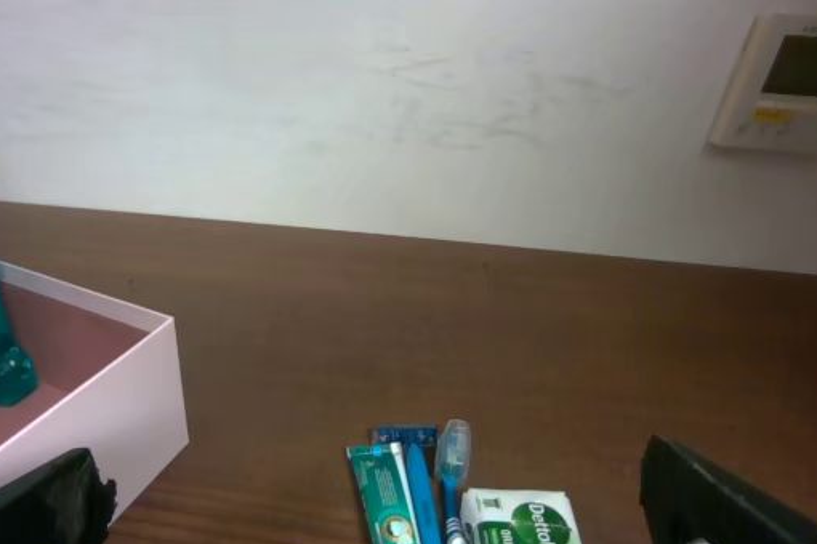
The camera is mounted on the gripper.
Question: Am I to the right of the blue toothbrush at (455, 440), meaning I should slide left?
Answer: No

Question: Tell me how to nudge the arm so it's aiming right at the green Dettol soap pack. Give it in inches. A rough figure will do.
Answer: 3 to the right, 5 down

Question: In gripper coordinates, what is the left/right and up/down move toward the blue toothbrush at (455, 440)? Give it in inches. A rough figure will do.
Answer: 2 to the right, 5 down

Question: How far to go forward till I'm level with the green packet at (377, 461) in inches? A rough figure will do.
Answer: 6

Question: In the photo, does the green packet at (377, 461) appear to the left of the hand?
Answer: No

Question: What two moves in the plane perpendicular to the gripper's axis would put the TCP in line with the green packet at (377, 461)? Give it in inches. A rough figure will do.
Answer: 1 to the right, 6 down

